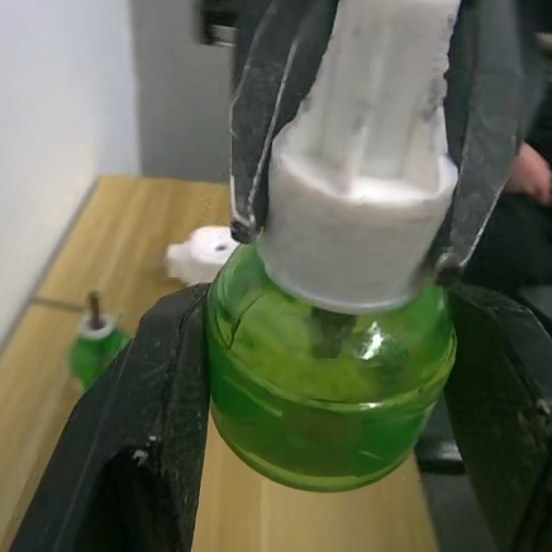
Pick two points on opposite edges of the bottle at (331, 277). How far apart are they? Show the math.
Actual span ~ 7.0 cm
Edge pixels: (328, 490), (335, 17)
Span in pixels = sqrt((335 - 328)**2 + (490 - 17)**2) = 473 px
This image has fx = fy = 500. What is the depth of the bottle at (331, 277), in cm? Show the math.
Distance = focal length * actual span / span in pixels = 500 * 7.0 / 473 = 7.4 cm
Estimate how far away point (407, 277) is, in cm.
6.6
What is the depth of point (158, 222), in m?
0.511
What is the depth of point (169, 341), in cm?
7.0
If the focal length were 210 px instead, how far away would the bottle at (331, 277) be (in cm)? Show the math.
Distance = focal length * actual span / span in pixels = 210 * 7.0 / 473 = 3.1 cm
